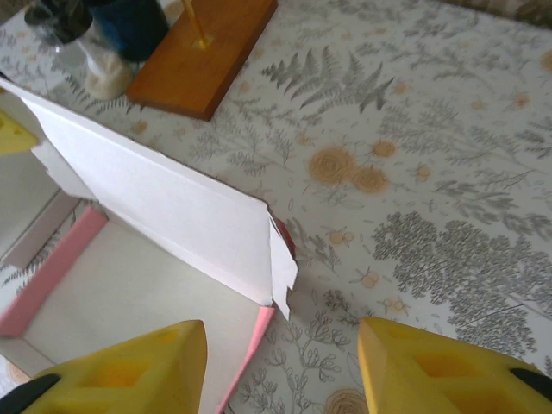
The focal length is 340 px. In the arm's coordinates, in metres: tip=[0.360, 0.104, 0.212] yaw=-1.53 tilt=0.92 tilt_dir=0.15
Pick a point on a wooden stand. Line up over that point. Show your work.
Wooden stand: pixel (188, 73)
Spot straight below the gripper: (317, 362)
Gap right in the image ~ -0.133 m
Gap up in the image ~ 0.324 m
Image right, in the arm's axes = (cos(yaw), sin(yaw)) = (cos(-1.53), sin(-1.53)) = (0.041, -0.999)
Image up, in the arm's axes = (-sin(yaw), cos(yaw)) = (0.999, 0.041)
Move = gap right * image right + gap up * image up = -0.133 * (0.041, -0.999) + 0.324 * (0.999, 0.041) = (0.318, 0.146) m
Target = tip + move = (0.360, 0.104) + (0.318, 0.146) = (0.678, 0.250) m
Length of the move = sqrt(0.318**2 + 0.146**2) = 0.350 m
Lined up before the move (within 0.02 m)? 0.350 >= 0.02, so no
